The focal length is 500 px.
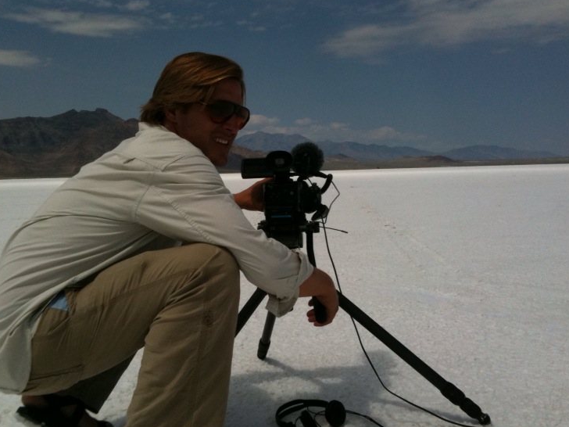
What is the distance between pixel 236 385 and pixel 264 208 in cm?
81

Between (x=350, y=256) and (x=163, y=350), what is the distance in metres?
3.20

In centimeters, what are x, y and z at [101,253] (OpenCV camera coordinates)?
(-48, 11, 130)

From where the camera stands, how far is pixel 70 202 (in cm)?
130

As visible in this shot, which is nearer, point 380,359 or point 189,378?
point 189,378

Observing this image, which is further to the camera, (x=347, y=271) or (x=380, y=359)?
(x=347, y=271)

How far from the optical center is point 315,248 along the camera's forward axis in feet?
15.2

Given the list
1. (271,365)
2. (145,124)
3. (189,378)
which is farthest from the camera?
(271,365)

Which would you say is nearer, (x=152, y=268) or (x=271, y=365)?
(x=152, y=268)

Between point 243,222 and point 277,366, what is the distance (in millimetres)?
1143

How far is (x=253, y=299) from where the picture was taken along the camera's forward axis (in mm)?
1800

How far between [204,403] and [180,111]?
826mm

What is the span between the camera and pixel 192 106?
1485 millimetres

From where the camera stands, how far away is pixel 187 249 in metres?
1.24

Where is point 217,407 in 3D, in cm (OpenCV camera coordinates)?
(-16, 47, 122)

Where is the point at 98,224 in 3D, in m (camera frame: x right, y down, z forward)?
(-0.48, 0.03, 1.27)

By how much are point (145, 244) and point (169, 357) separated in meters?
0.36

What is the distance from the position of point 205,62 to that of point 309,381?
1312 mm

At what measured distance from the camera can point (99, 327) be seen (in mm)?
1231

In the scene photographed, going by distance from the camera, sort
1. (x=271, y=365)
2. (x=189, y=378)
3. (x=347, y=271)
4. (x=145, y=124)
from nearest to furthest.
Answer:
(x=189, y=378)
(x=145, y=124)
(x=271, y=365)
(x=347, y=271)

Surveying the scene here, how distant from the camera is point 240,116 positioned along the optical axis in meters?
1.57

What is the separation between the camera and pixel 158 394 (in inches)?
46.1

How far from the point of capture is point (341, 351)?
2.32 m
